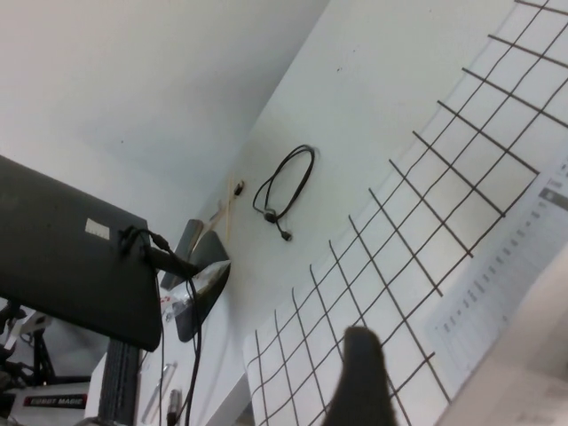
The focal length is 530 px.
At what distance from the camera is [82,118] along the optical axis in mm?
1375

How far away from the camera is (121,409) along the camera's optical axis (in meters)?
1.011

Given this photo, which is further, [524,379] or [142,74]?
[142,74]

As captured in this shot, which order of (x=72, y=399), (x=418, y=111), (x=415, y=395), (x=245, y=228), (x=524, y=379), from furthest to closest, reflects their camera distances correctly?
(x=72, y=399)
(x=245, y=228)
(x=418, y=111)
(x=415, y=395)
(x=524, y=379)

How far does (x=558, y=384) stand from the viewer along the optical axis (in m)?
0.300

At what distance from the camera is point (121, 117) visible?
1389 mm

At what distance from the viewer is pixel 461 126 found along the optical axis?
55.0cm

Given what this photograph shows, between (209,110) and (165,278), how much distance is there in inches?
18.60

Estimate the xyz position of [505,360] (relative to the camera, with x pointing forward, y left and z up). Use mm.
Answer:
(320, -135, -79)

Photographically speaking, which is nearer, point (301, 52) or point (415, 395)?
point (415, 395)

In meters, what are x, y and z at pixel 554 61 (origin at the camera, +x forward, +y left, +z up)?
(0.478, -0.245, 0.148)

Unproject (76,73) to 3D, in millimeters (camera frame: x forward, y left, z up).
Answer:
(1298, 489, 373)

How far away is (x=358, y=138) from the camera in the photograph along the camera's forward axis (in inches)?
28.99

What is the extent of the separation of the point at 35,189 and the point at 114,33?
1.561ft

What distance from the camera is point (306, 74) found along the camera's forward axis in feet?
3.546

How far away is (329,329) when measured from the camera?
1.880 ft

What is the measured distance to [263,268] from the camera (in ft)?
2.646

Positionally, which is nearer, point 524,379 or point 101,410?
point 524,379

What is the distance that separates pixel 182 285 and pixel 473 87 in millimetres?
656

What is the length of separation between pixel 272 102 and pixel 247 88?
21.0 cm

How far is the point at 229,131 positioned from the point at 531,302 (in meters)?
1.208

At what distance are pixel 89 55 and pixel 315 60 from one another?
22.27 inches

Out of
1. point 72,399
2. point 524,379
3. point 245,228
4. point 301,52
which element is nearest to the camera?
point 524,379
